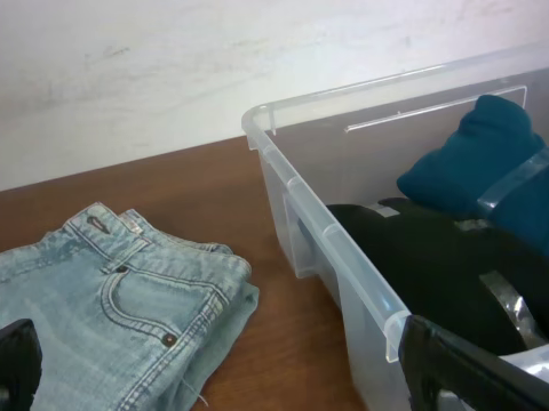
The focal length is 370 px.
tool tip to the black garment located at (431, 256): 0.203 m
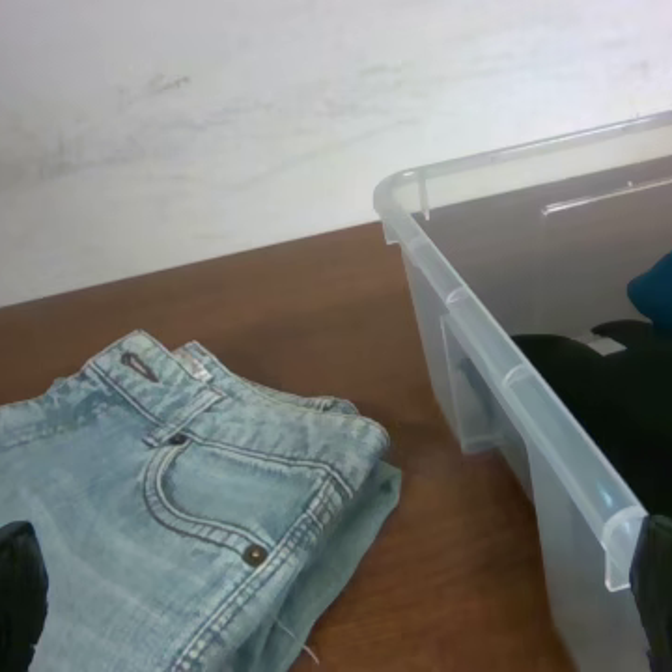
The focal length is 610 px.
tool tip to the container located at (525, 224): 0.301 m
